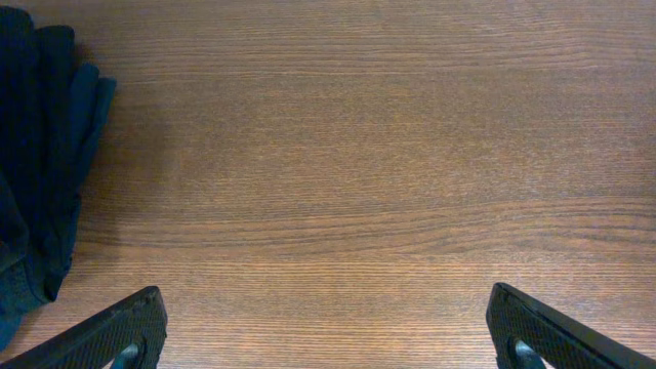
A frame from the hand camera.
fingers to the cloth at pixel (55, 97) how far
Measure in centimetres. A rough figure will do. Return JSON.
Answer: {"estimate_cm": 31}
